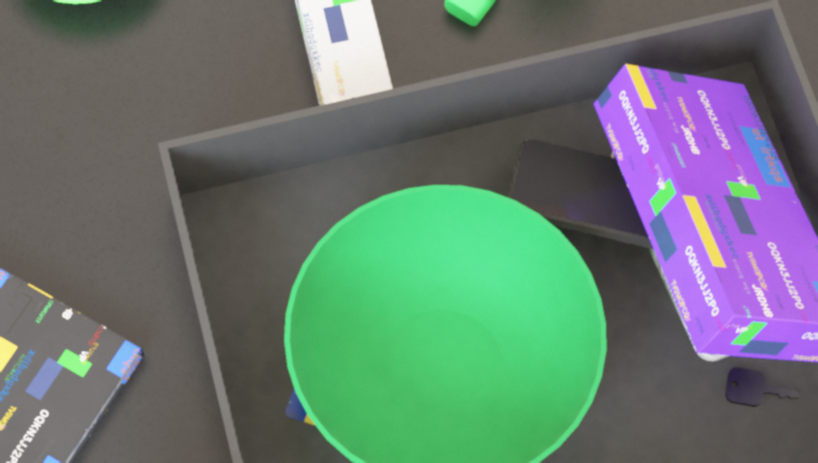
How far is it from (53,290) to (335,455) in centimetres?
21.0

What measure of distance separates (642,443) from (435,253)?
0.174 meters

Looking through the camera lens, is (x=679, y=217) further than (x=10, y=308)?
No

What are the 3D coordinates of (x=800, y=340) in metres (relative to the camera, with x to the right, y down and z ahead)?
(0.226, 0.063, 1.062)

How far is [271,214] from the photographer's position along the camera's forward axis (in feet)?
3.872

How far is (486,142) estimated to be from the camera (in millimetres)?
1202

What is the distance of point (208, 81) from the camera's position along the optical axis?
1.219 metres

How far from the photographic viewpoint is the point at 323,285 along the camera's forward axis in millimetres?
1117

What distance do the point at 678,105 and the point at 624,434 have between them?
20.5 centimetres

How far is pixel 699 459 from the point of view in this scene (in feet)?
3.681

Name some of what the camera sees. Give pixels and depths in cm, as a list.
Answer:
- bowl (445, 331): 114.6 cm
- key (751, 388): 113.6 cm

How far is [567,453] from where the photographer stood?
112.2 centimetres

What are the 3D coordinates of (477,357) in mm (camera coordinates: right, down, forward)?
(43, 78, 1140)

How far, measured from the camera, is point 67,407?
1118 mm

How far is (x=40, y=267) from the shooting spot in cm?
116.8

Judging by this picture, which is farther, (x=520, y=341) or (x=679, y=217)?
(x=520, y=341)

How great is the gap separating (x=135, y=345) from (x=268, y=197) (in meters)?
0.132

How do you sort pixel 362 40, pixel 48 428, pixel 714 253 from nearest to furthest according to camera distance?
pixel 714 253, pixel 48 428, pixel 362 40
